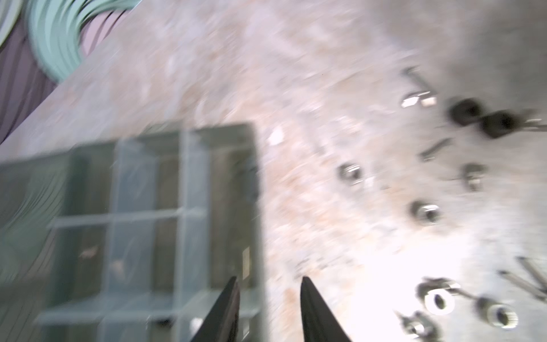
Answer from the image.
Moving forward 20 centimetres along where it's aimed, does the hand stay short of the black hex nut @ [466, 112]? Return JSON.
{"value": false}

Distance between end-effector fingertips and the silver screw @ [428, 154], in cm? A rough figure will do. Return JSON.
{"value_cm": 20}

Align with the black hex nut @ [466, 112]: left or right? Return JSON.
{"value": "right"}

